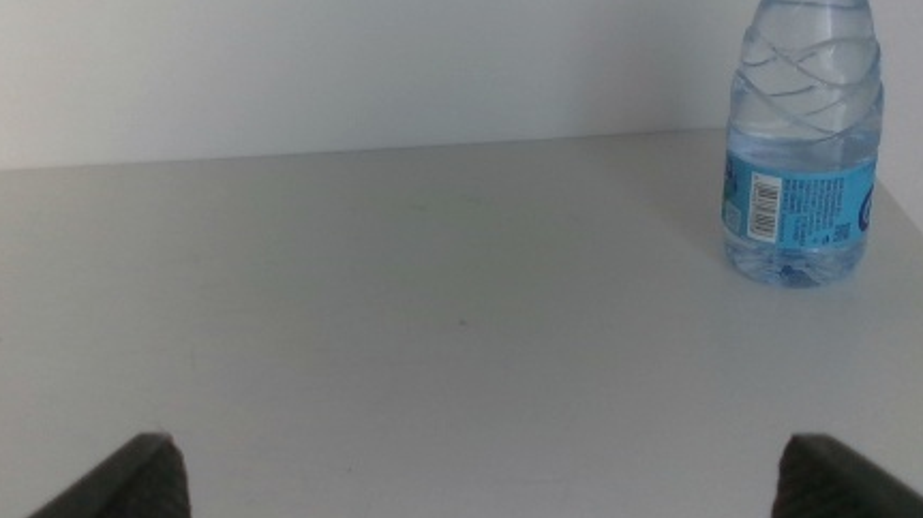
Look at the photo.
If you read the photo like a line of Hebrew text, does the bottle at [806, 80] come after or before the middle?
A: after
B: before
=> B
Swinging the camera right or left: which one points it more away from the bottle at [806, 80]?
A: right
B: left
=> B
